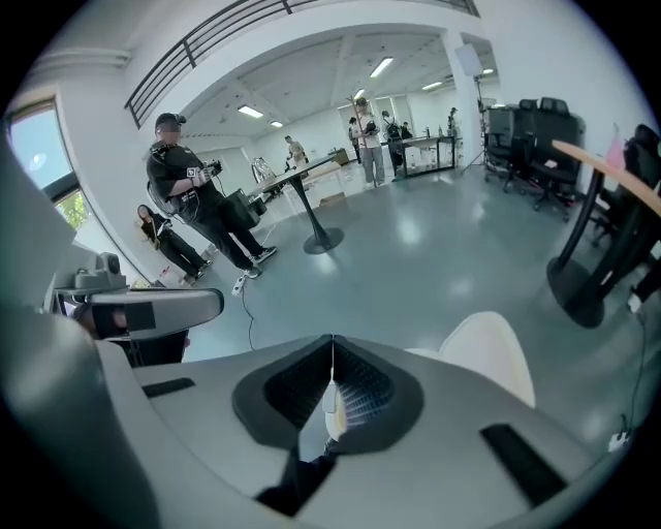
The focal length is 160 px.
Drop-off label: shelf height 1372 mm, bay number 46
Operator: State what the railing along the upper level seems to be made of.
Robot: The railing seems to be made of dark-painted metal.
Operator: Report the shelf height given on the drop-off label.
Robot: 1372 mm
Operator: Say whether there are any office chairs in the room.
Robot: Yes, there are.
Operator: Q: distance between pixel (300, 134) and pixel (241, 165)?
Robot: 254 cm
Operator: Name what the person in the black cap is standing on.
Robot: The grey-green floor.
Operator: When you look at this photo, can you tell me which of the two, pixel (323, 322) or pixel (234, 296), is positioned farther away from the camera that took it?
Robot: pixel (234, 296)
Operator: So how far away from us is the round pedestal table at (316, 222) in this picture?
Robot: 140 cm
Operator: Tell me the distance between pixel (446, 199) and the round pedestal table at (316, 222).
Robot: 136 cm
